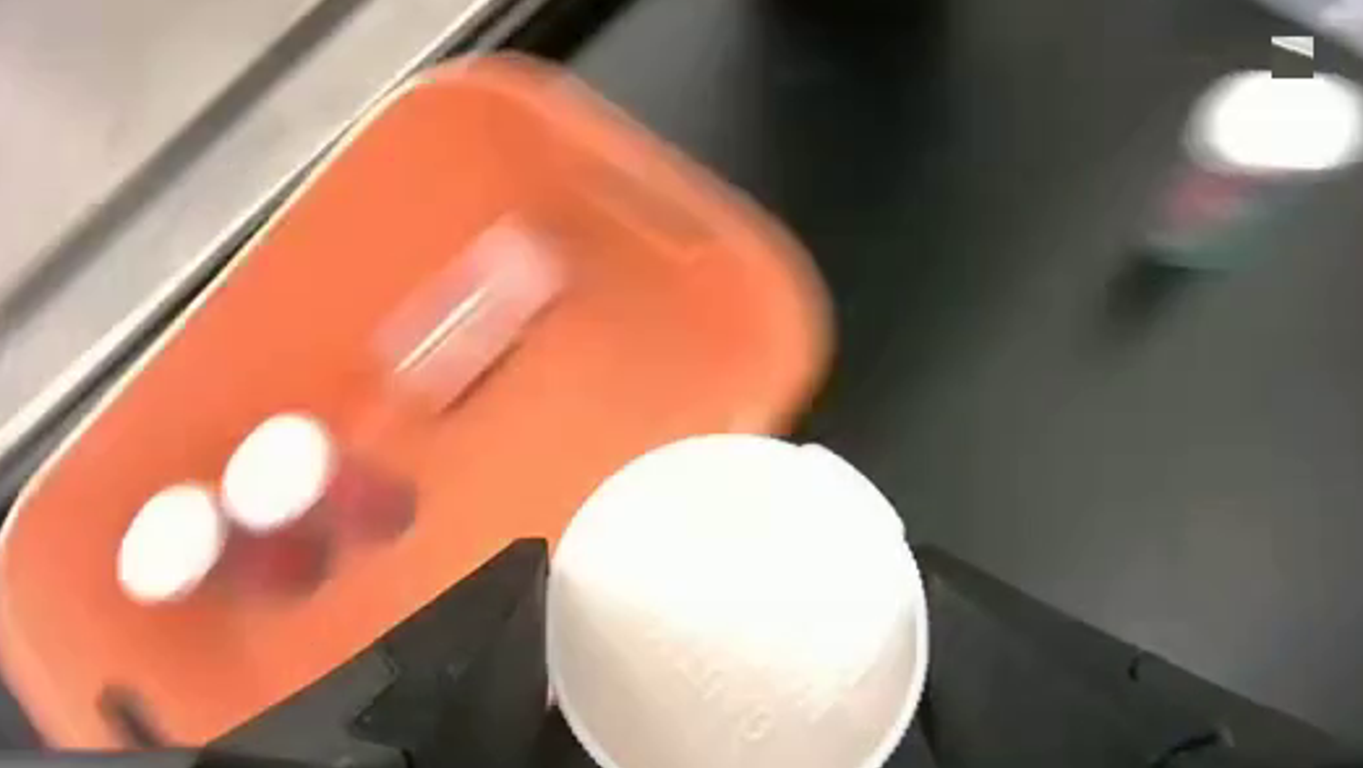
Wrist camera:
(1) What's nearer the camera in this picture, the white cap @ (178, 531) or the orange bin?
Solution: the white cap
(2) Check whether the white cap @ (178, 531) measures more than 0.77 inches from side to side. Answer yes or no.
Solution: yes
